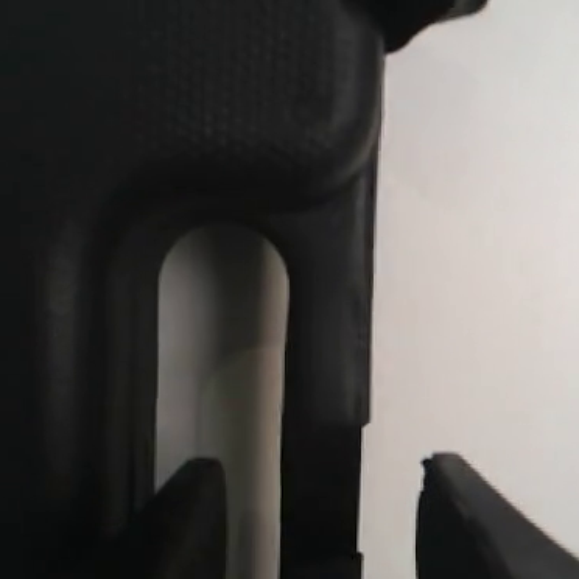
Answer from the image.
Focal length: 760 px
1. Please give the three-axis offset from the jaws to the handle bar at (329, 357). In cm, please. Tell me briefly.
Should be 0.0 centimetres to the right, 3.3 centimetres up and 0.4 centimetres back.
